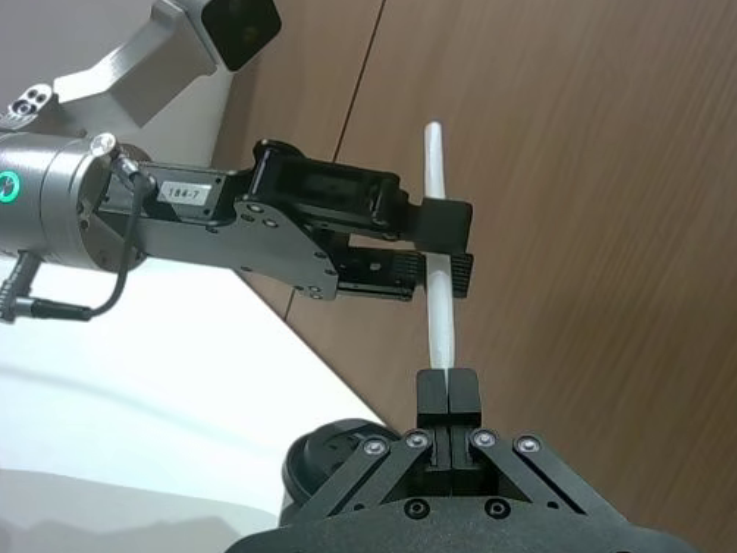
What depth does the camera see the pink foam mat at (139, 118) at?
I don't see any pink foam mat in this image.
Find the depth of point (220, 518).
407 mm
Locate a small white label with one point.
(188, 197)
